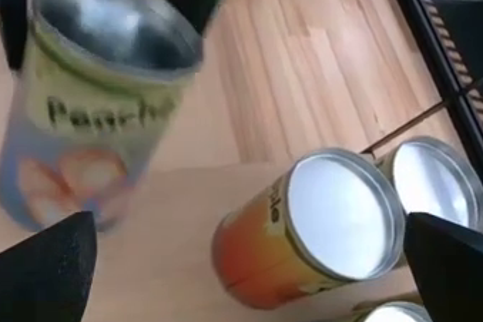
Judging from the image, the orange-sided can @ column 311, row 240 is about 11.5 cm long.
Measured across, the orange-sided can @ column 311, row 240 comes to 6.0 cm.
distance from the silver lid @ column 346, row 213 to the silver-lidded can @ column 114, row 46 is roughly 13.6 cm
Looking at the orange-sided can @ column 311, row 240 and the silver-lidded can @ column 114, row 46, the camera sits closer to the silver-lidded can.
